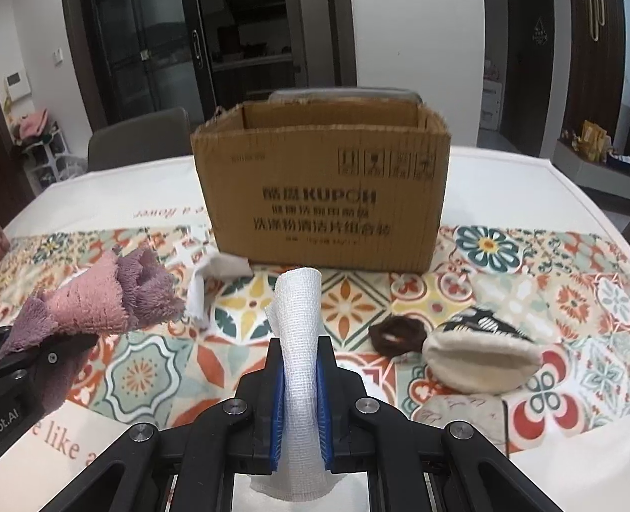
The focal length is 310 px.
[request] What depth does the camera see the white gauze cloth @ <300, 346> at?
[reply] I'd estimate 4.3 inches.
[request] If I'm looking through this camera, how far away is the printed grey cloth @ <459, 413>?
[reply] The depth is 7.1 inches.
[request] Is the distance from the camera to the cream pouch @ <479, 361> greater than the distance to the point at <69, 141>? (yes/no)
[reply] no
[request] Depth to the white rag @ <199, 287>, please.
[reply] 11.0 inches or so.
